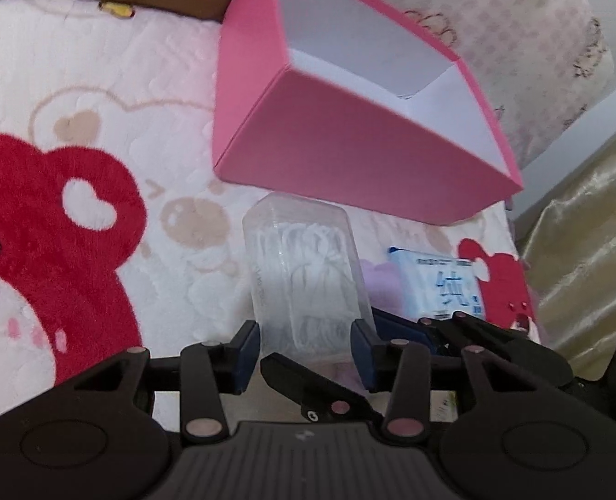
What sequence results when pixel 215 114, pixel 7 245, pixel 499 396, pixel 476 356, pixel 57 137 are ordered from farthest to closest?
1. pixel 215 114
2. pixel 57 137
3. pixel 7 245
4. pixel 476 356
5. pixel 499 396

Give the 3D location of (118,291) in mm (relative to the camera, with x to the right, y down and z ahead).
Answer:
(-107, 23, 173)

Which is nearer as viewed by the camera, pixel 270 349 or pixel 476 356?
pixel 476 356

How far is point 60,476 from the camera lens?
0.039 metres

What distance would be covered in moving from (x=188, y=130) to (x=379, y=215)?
0.615ft

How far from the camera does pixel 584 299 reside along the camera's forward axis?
617 mm

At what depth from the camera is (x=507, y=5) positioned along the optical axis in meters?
0.304

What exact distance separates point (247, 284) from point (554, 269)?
0.788 m

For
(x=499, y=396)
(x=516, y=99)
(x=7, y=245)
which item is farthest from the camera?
(x=516, y=99)

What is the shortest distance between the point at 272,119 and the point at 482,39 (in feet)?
1.230

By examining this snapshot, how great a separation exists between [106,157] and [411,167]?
0.216 meters

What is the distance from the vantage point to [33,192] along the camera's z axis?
0.157m

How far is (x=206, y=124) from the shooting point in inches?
9.71

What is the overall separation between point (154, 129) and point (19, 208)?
0.367 feet

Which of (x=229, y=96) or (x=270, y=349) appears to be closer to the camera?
(x=270, y=349)

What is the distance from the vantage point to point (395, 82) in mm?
406

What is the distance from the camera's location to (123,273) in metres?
0.178

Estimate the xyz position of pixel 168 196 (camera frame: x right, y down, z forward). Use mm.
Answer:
(-92, -35, 212)

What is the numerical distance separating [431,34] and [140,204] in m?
0.362

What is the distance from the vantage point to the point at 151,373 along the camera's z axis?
84 millimetres

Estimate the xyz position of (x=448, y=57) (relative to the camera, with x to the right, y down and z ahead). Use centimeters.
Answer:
(18.0, -24.6, 36.2)

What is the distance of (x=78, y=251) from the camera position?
6.52 inches

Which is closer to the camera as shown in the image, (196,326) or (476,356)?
(476,356)
